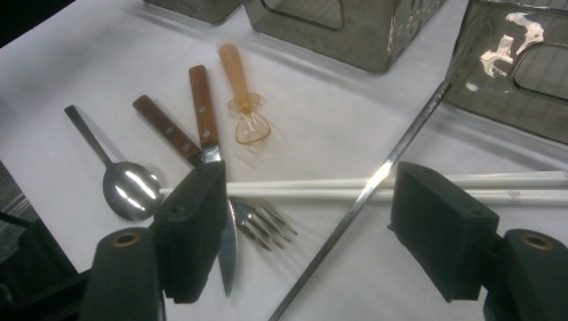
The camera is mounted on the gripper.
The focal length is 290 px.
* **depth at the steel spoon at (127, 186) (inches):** 8.3
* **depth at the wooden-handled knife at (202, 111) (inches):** 9.4
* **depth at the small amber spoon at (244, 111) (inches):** 9.1
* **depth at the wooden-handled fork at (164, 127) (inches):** 9.4
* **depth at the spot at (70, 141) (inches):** 10.6
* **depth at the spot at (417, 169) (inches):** 3.6
